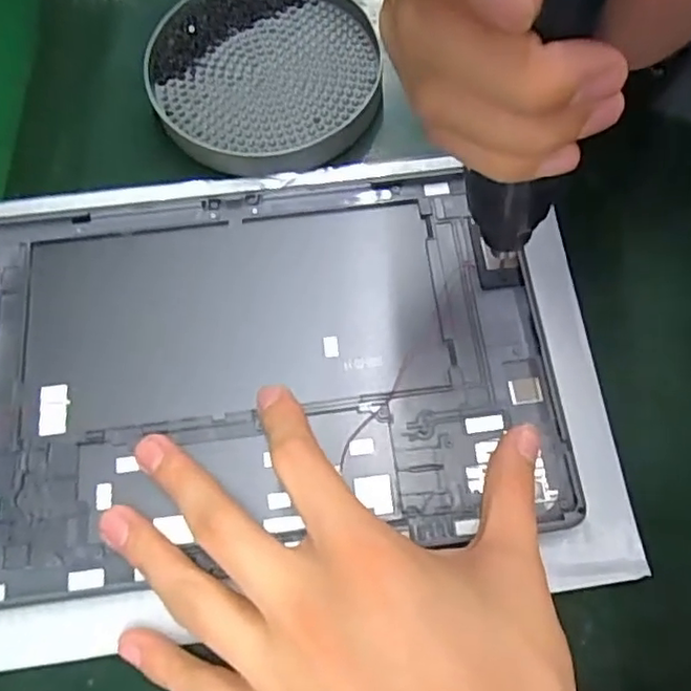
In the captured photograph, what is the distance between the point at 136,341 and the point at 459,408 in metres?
0.143

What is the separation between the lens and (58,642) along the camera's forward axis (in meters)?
0.248

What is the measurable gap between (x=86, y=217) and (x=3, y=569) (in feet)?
0.498

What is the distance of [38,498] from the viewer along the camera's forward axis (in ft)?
0.867

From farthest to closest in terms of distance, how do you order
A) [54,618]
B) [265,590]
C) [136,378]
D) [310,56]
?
[310,56], [136,378], [54,618], [265,590]

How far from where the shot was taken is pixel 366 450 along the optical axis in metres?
0.264

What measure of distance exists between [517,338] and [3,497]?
0.216m

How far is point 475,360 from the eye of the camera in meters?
0.274

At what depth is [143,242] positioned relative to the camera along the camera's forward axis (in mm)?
304

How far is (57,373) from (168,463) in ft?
0.231

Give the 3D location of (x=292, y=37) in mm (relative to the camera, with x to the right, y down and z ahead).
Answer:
(-27, -159, 338)

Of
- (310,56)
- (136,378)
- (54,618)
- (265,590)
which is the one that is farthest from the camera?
(310,56)

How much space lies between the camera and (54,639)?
24.8 cm

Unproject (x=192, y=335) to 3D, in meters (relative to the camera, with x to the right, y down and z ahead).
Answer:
(-0.066, -0.005, 0.291)

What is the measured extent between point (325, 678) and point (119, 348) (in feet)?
0.543

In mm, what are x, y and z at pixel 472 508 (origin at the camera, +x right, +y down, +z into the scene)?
(50, 63, 251)

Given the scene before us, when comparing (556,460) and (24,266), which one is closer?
(556,460)

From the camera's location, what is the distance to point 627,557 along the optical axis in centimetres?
24.4

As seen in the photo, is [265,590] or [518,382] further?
[518,382]

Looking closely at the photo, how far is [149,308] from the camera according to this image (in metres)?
0.296

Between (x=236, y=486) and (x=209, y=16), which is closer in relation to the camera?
(x=236, y=486)

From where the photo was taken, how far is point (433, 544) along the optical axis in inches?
9.62

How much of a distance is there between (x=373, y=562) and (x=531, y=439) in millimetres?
85
